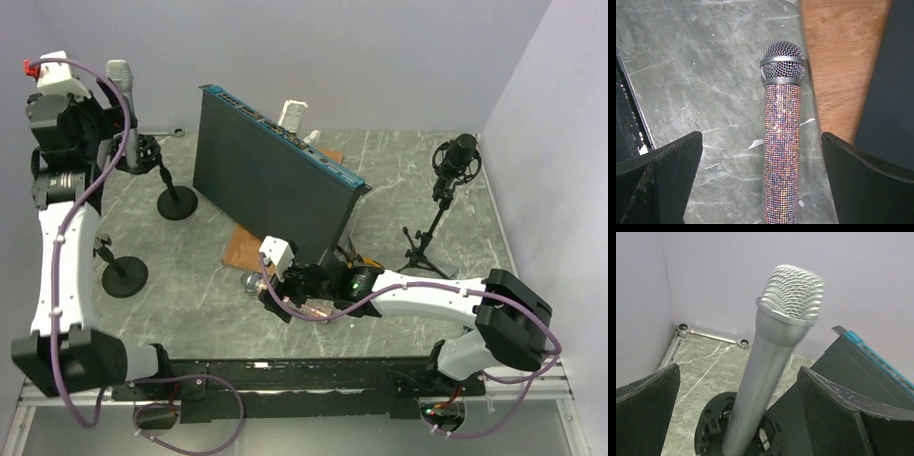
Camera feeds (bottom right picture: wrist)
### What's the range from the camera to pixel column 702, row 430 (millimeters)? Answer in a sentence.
From the viewpoint of this photo, pixel column 702, row 430 is 219 millimeters away.

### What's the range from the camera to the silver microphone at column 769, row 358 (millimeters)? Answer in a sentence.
From the viewpoint of this photo, the silver microphone at column 769, row 358 is 167 millimeters away.

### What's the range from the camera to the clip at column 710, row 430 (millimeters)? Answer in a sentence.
From the viewpoint of this photo, the clip at column 710, row 430 is 215 millimeters away.

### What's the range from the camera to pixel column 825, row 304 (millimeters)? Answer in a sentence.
From the viewpoint of this photo, pixel column 825, row 304 is 512 millimeters away.

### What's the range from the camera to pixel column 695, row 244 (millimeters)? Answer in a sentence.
From the viewpoint of this photo, pixel column 695, row 244 is 426 millimeters away.

